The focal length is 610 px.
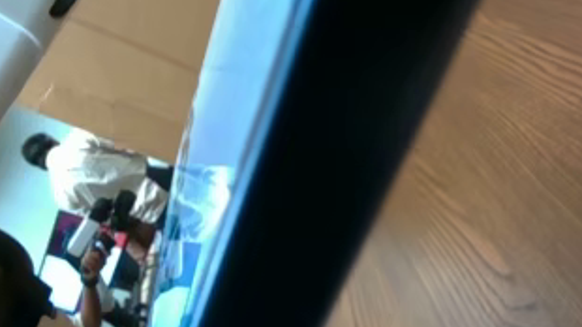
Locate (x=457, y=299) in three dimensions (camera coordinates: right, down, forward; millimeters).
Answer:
(142, 118, 541)

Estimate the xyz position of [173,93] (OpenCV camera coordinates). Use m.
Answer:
(-0.178, -0.105, 0.905)

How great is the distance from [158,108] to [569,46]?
57.6 cm

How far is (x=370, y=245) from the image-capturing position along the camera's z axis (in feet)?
2.439

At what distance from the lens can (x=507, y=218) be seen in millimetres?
516

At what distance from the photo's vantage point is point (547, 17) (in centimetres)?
57.3

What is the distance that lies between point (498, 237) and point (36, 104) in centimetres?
68.7

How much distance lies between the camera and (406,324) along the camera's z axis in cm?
60.1

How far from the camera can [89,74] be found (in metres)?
0.884

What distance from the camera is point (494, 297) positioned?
49.4cm

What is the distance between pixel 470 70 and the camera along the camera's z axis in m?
0.672

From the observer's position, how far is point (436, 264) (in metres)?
0.591

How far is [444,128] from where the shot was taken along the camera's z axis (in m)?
0.678

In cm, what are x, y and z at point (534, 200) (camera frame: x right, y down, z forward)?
(18.8, 2.9, 49.5)
